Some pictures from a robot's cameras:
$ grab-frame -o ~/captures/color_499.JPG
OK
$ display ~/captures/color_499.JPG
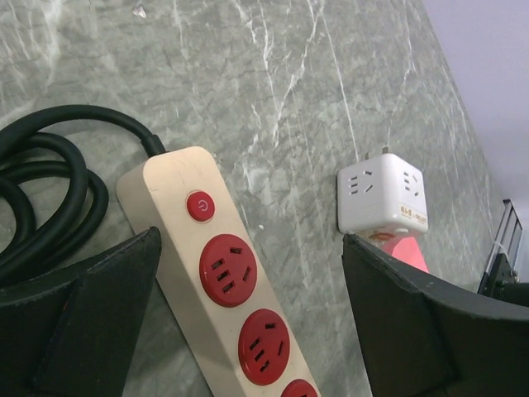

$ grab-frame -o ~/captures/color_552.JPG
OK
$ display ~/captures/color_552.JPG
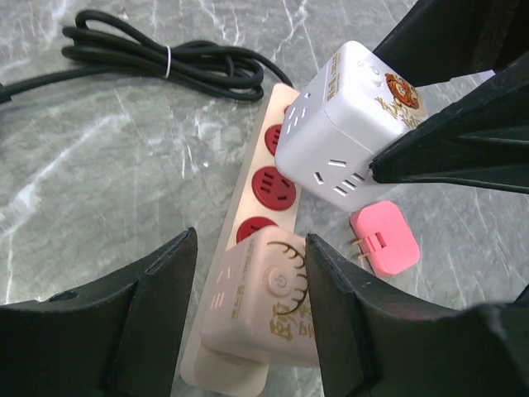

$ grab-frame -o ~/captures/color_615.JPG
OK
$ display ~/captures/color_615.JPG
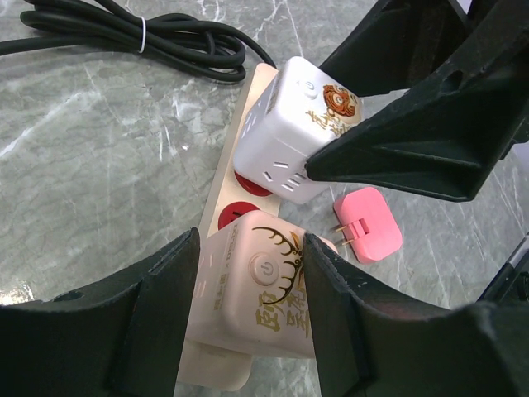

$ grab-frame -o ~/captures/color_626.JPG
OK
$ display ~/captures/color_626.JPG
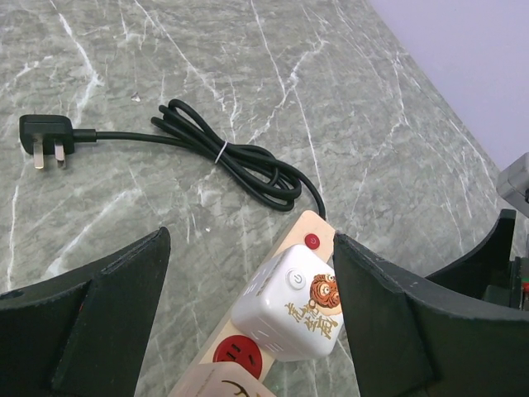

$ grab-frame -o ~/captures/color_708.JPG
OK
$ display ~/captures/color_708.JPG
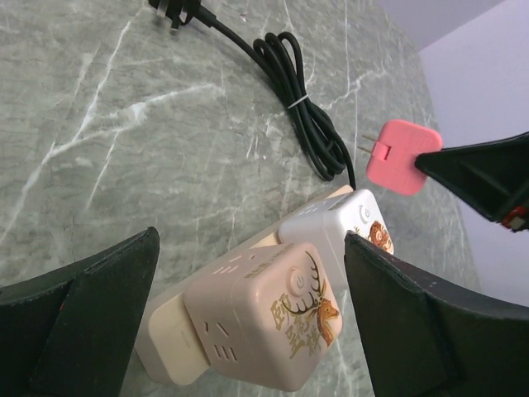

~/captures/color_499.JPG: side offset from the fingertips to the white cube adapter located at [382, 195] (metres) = right: 0.096
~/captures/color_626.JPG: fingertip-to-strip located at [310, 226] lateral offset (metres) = right: 0.050
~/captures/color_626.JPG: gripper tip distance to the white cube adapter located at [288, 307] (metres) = 0.069
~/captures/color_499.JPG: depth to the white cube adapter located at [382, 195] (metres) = 0.246
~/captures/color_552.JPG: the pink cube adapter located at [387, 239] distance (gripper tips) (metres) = 0.189
